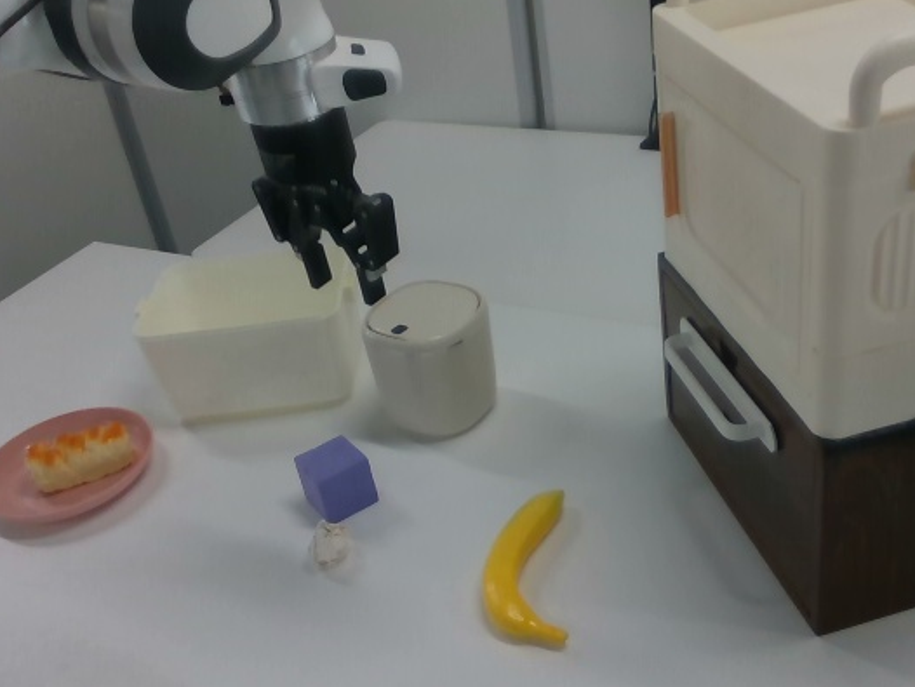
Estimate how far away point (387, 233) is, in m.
0.858
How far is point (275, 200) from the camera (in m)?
0.911
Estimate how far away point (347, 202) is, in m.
0.847
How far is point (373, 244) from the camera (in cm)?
85.2
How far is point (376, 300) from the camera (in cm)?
90.3
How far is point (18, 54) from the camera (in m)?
0.714
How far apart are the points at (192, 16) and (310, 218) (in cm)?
23.7
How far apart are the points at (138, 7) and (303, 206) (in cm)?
24.1
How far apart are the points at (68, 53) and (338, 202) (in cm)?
22.4
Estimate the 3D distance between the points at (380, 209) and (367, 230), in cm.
2.0
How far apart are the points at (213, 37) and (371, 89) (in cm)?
14.3
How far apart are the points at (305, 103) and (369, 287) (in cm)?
17.4
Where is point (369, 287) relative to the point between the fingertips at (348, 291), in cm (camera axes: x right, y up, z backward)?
2.3, 0.1, 3.4
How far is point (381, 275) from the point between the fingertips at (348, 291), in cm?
5.1
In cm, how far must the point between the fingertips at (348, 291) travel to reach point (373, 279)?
5.2
